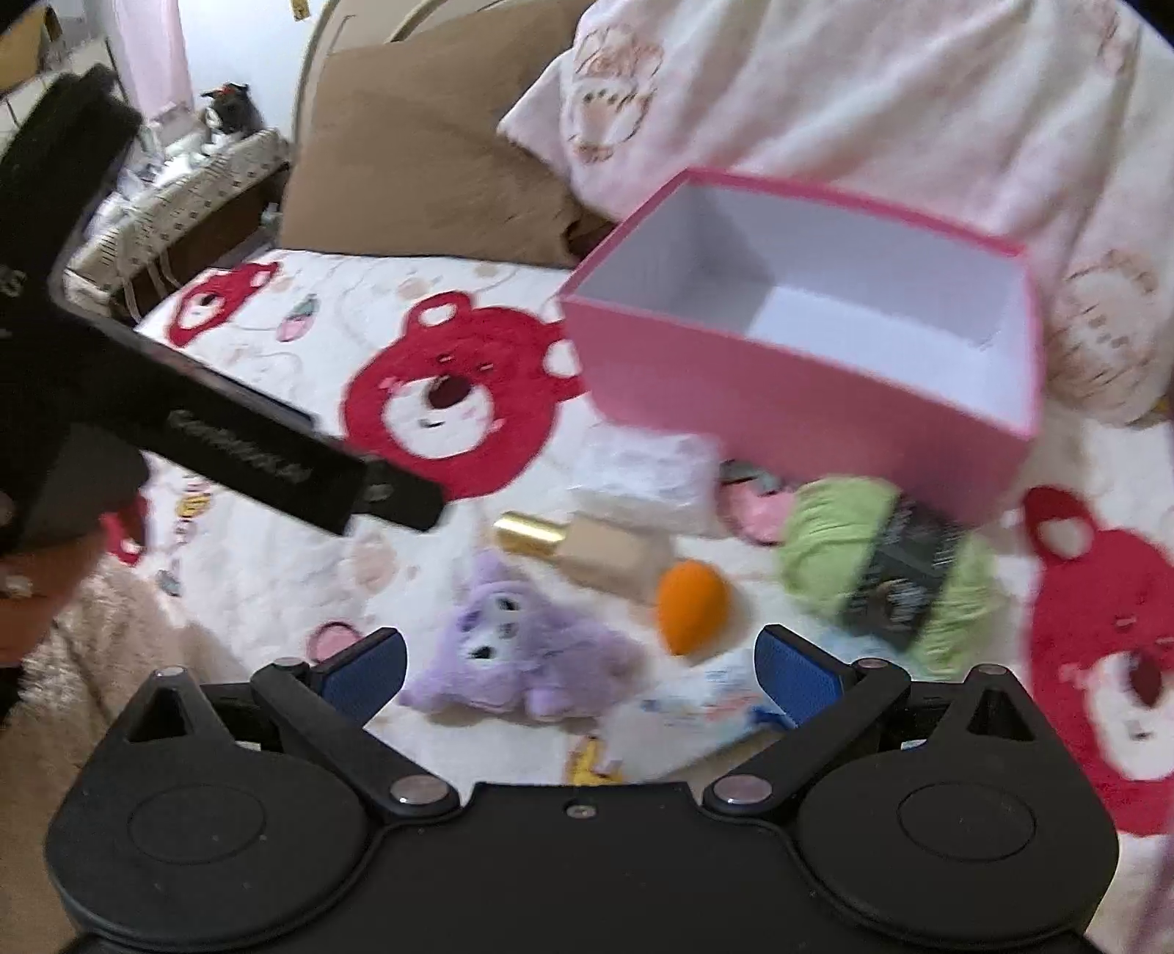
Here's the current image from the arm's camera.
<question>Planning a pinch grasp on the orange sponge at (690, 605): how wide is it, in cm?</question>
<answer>Side to side, the width of the orange sponge at (690, 605) is about 3.8 cm.</answer>
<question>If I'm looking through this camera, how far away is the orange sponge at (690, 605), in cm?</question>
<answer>Measured from the camera, the orange sponge at (690, 605) is 27.2 cm away.</answer>
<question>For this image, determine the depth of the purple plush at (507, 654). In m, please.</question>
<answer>Relative to the camera, the purple plush at (507, 654) sits at a depth of 0.262 m.</answer>
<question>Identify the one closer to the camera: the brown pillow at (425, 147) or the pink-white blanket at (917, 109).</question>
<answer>Between the brown pillow at (425, 147) and the pink-white blanket at (917, 109), the lens is nearest to the pink-white blanket.</answer>
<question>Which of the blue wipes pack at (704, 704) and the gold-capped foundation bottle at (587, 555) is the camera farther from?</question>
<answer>Of the blue wipes pack at (704, 704) and the gold-capped foundation bottle at (587, 555), the more remote from the camera is the gold-capped foundation bottle.</answer>
